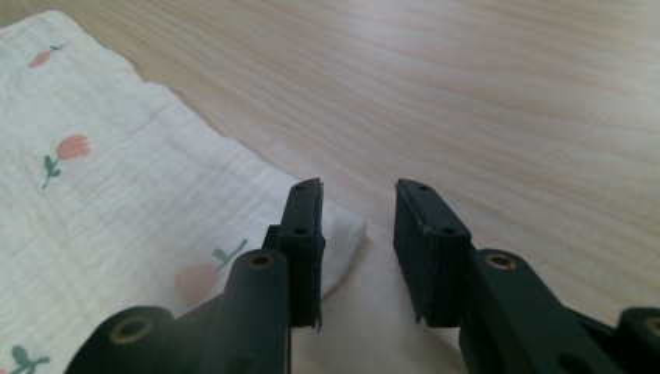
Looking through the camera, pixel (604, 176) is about 11 cm away.
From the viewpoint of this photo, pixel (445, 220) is 8 cm away.
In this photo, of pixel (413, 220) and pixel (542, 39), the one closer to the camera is pixel (413, 220).
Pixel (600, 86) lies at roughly 13 cm from the camera.
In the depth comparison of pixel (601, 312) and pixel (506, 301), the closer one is pixel (506, 301).
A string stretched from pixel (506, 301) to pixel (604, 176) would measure 9 cm.
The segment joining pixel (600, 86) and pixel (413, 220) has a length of 11 cm.
